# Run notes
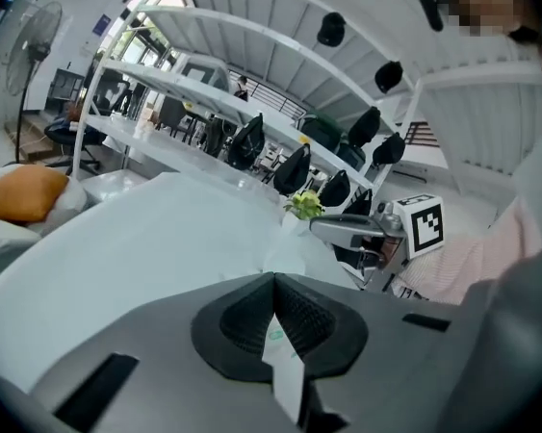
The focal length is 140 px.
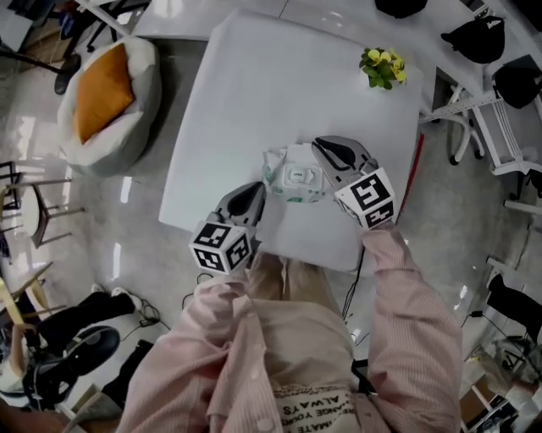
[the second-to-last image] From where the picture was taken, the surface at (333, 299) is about 67 mm away.
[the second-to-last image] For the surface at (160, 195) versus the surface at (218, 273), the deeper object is the surface at (160, 195).
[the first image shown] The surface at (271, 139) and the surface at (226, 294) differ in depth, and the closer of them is the surface at (226, 294).
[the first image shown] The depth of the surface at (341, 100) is 724 mm.
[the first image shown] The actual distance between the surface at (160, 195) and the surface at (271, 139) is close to 891 mm.
